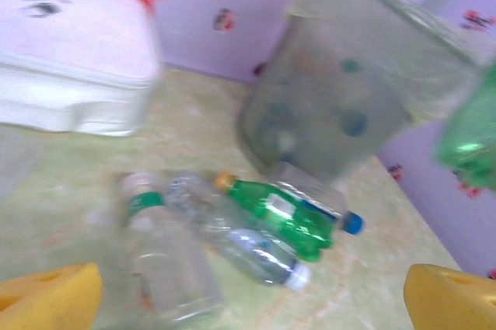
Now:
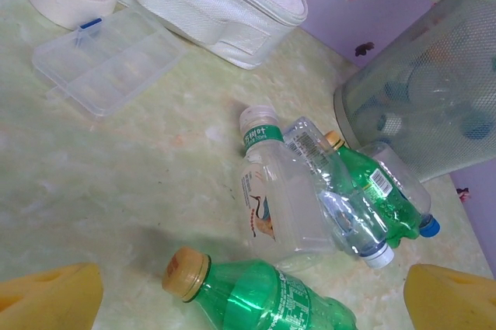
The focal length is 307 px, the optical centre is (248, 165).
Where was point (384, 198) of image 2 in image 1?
[289, 219]
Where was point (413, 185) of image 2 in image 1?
[323, 192]
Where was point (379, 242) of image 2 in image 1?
[290, 266]
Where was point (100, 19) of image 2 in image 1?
out of view
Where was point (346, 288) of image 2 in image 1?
[274, 321]
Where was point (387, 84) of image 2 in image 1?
[270, 105]
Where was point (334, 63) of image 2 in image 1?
[232, 92]
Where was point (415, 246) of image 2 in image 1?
[349, 245]
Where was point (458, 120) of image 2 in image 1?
[336, 124]
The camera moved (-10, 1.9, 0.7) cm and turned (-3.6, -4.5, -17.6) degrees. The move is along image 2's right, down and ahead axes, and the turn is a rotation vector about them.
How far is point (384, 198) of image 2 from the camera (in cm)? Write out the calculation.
Same point in image 1: (289, 219)
Lens distortion: small
With the camera's turn undone = (289, 219) rotated by (3.6, 4.5, 17.6) degrees = (297, 214)
Parallax in x = 297 - 384 = -87 px
Pixels from centre = 297 - 248 = 49 px
Depth = (focal length * move right - pixels from centre * move ahead) / parallax = (307 * (-10) - 49 * 0.7) / (-87) = (-3070 - 34.3) / (-87) = -3104.3 / (-87) = 35.7 cm
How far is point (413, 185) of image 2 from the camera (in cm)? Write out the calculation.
Same point in image 1: (323, 192)
Lens distortion: small
With the camera's turn undone = (323, 192) rotated by (3.6, 4.5, 17.6) degrees = (339, 199)
Parallax in x = 339 - 413 = -74 px
Pixels from centre = 339 - 248 = 91 px
Depth = (focal length * move right - pixels from centre * move ahead) / parallax = (307 * (-10) - 91 * 0.7) / (-74) = (-3070 - 63.7) / (-74) = -3133.7 / (-74) = 42.3 cm
